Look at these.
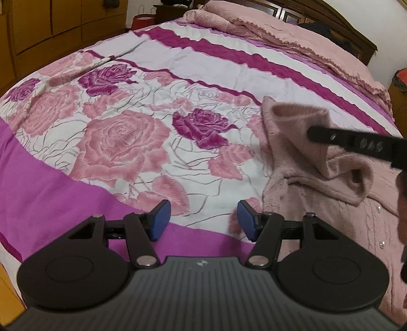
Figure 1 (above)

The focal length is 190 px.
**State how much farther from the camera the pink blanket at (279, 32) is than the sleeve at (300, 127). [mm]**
697 millimeters.

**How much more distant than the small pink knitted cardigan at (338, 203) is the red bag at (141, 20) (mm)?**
1254 millimeters.

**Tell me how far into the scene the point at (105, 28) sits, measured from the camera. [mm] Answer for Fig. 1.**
1643 millimeters.

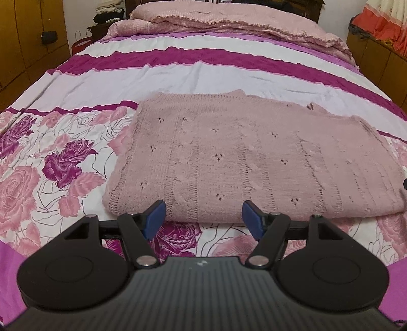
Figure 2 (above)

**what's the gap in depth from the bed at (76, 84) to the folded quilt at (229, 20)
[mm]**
445 millimeters.

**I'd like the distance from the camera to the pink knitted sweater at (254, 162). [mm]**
206 millimeters.

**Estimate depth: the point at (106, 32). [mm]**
1384 millimeters.

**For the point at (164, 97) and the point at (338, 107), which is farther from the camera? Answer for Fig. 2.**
The point at (338, 107).

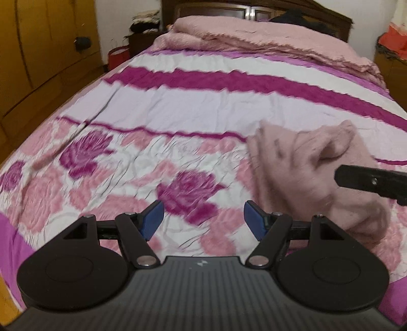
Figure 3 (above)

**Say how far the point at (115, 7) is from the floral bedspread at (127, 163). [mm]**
2454 millimeters.

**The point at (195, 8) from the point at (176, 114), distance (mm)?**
1833 millimeters.

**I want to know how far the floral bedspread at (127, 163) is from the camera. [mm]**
294 millimeters.

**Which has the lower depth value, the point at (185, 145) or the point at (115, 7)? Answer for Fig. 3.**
The point at (185, 145).

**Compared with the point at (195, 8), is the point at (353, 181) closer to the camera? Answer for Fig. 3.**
Yes.

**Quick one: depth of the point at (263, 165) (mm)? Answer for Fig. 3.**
252 millimeters.

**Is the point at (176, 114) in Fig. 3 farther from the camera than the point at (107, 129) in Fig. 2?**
Yes.

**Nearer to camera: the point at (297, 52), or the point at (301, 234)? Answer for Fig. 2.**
The point at (301, 234).

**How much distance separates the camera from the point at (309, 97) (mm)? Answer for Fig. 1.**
447 millimeters.

